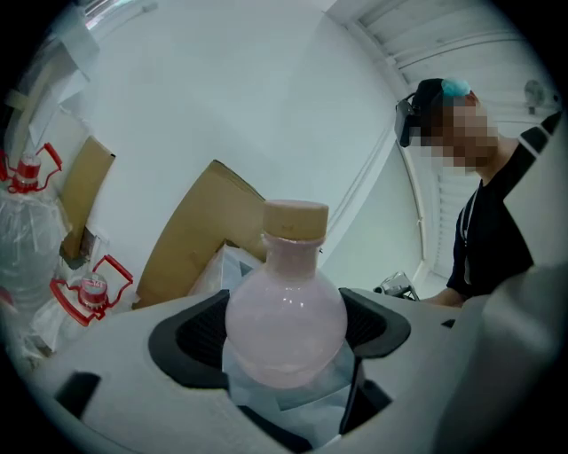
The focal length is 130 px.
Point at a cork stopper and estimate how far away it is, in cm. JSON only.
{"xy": [288, 220], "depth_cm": 6.4}
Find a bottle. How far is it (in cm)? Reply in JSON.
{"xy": [287, 314], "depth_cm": 6.2}
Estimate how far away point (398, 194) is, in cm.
127.2
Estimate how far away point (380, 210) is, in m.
1.165
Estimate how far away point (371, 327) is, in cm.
5.6
